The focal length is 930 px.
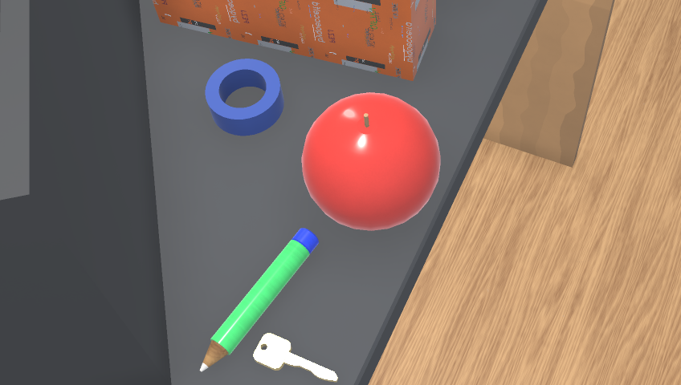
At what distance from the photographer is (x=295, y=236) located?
0.56m

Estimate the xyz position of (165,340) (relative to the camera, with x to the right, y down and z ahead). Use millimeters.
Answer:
(-103, 87, 542)

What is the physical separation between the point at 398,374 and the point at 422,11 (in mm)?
744

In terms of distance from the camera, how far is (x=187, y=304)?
22.09 inches

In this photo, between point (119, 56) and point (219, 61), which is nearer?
point (119, 56)

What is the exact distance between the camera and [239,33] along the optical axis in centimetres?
65.5

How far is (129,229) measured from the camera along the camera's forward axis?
0.51m

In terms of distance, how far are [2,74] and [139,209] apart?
0.577 feet

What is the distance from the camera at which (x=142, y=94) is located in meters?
0.63

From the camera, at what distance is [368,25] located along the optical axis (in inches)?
23.49

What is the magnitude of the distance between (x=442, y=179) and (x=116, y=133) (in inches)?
8.06

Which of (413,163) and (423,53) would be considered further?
(423,53)

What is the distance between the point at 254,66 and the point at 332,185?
140mm

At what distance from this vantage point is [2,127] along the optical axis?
36.3 centimetres

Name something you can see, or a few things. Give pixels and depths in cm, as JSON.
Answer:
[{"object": "marker", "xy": [260, 297], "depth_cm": 54.4}, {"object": "key", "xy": [283, 355], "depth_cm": 53.5}]

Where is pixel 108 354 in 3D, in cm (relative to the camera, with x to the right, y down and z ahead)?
(-12.0, 8.4, 48.1)

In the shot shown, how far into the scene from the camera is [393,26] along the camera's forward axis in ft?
1.93

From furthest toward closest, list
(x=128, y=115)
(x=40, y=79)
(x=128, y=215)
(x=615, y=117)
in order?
(x=615, y=117), (x=128, y=115), (x=128, y=215), (x=40, y=79)
